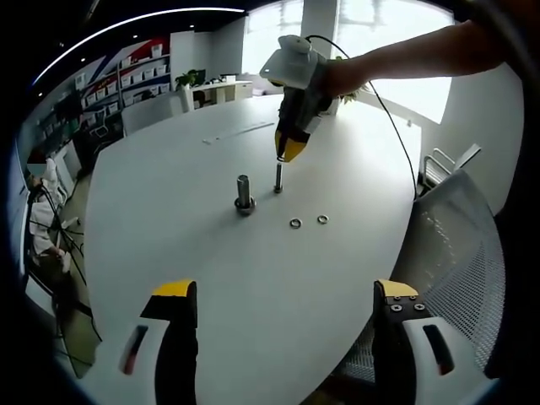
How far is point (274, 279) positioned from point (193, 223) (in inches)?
6.60

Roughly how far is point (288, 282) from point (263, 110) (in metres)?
0.904

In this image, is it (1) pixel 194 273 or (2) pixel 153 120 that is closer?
(1) pixel 194 273

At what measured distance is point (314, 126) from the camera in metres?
0.244

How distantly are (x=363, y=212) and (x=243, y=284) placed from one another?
256mm

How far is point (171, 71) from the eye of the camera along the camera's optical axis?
3131mm

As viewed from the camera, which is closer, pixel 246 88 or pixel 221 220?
pixel 221 220

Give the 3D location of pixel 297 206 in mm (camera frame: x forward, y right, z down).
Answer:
(327, 33, 0)

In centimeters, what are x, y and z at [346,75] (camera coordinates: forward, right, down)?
(19.4, 9.7, -19.0)

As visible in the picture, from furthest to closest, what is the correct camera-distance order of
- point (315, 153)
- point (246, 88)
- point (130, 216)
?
point (246, 88) → point (315, 153) → point (130, 216)

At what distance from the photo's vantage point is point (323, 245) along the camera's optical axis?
26.6cm

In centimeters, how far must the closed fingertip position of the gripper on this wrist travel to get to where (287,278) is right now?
11.4

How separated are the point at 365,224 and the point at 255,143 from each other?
390 mm

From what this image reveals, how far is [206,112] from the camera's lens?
0.851 m

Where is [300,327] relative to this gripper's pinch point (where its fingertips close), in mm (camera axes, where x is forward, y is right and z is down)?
(59, 22, 85)

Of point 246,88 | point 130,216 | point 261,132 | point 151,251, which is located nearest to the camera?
point 151,251

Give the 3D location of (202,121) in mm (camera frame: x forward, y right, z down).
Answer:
(707, -356, -393)

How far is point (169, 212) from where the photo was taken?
0.294m

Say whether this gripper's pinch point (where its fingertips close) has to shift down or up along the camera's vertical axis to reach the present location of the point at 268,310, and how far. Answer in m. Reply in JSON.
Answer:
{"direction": "down", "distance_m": 0.067}

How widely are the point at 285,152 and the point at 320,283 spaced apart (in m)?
0.206

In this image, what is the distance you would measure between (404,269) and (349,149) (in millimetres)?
433

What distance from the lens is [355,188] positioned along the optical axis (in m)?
0.382

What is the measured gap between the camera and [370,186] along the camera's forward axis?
395 millimetres

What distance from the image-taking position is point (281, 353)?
0.150 meters

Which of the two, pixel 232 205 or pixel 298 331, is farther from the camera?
pixel 232 205

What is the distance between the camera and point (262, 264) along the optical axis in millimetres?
237

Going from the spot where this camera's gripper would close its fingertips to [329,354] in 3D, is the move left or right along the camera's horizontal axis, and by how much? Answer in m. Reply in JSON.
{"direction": "right", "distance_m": 0.054}
